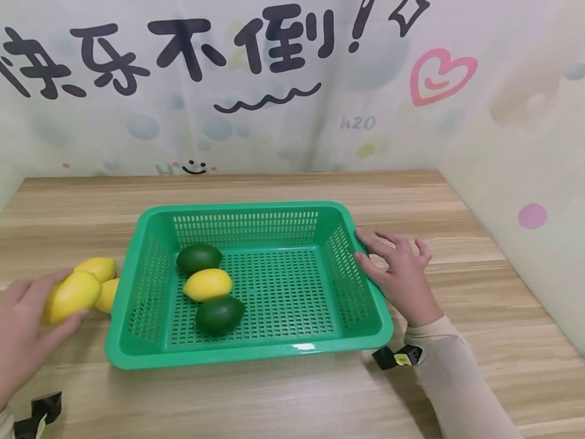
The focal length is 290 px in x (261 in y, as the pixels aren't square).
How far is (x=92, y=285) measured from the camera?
0.359 metres

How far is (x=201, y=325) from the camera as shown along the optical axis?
0.413 m

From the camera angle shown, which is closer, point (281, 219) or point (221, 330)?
point (221, 330)

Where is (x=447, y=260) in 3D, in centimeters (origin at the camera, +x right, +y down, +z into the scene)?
(30.9, 9.0, 60.6)

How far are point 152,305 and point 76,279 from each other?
0.111 meters

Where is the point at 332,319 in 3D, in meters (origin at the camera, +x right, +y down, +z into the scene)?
(0.064, 0.177, 0.475)

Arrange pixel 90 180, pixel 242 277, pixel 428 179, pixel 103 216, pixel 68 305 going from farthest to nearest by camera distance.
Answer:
pixel 428 179 > pixel 90 180 > pixel 103 216 > pixel 242 277 > pixel 68 305

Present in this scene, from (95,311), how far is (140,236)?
0.487ft

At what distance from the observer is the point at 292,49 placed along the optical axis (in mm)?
468

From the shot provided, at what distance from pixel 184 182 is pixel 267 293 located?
1.208ft

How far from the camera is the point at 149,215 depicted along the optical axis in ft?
1.452

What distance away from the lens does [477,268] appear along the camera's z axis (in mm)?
596

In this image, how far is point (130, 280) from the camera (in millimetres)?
374

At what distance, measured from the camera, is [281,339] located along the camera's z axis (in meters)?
0.445

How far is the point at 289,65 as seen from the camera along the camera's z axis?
1.609ft

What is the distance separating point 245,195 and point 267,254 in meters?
0.194

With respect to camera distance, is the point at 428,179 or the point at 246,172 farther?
the point at 428,179

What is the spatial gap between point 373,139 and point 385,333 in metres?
0.493

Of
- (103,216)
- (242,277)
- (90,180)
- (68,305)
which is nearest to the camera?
(68,305)

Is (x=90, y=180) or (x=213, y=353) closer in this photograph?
(x=213, y=353)

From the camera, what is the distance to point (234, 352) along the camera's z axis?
1.122 ft

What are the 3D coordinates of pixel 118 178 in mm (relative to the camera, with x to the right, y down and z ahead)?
(-412, -106, 659)

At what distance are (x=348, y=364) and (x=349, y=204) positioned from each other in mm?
382
